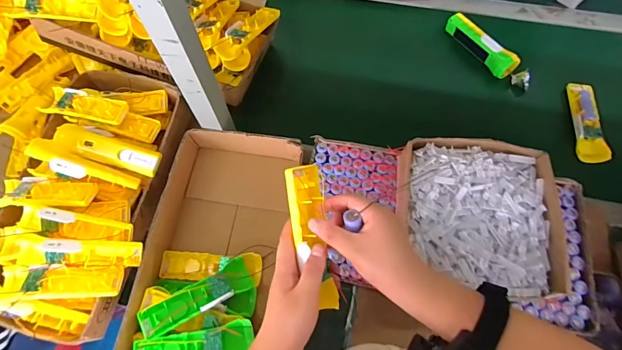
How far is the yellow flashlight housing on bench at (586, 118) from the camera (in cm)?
69.1
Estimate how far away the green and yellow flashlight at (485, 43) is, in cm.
76.1
